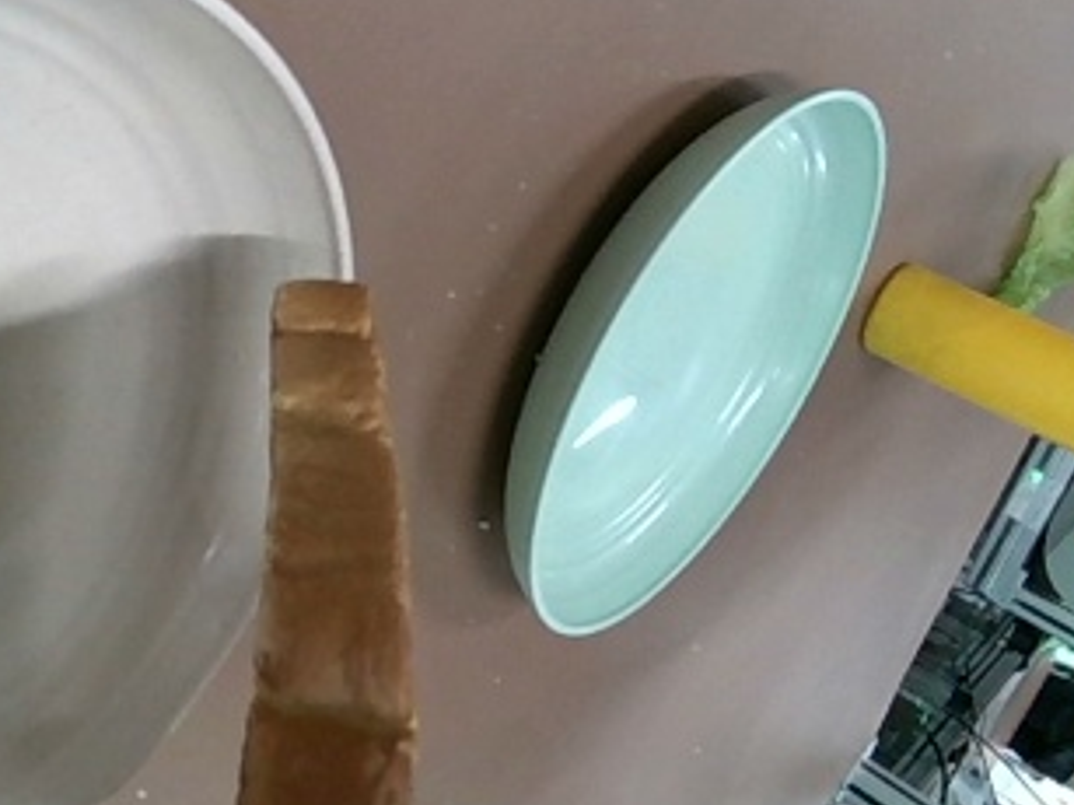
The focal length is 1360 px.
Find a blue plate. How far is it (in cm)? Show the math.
Position in the image: (697, 330)
Edge pixels: (543, 618), (826, 91)
Size in the image = sqrt((826 - 543)^2 + (618 - 91)^2) = 598 px
Actual size: about 19.4 cm
Depth = focal length * actual size / size in the image = 1360 * 19.4 / 598 = 44.1 cm
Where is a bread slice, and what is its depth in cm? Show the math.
Position in the image: (323, 803)
Edge pixels: (246, 741), (413, 755)
Size in the image = sqrt((413 - 246)^2 + (755 - 741)^2) = 168 px
Actual size: about 1.6 cm
Depth = focal length * actual size / size in the image = 1360 * 1.6 / 168 = 13.0 cm
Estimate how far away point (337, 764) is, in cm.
12.7
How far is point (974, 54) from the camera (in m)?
0.602
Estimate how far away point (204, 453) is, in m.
0.284
